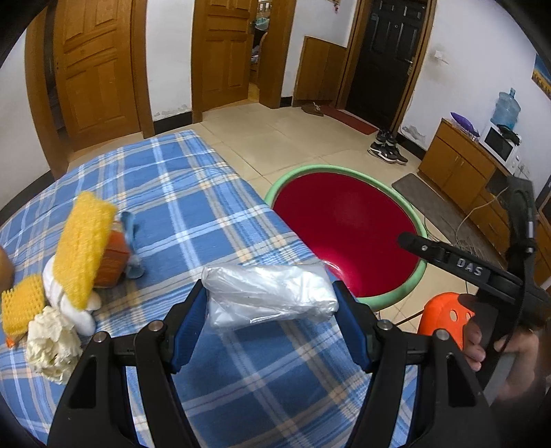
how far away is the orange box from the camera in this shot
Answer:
13.8 centimeters
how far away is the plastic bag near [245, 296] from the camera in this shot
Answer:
10.4 centimeters
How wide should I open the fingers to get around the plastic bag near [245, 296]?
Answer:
2.9 centimeters
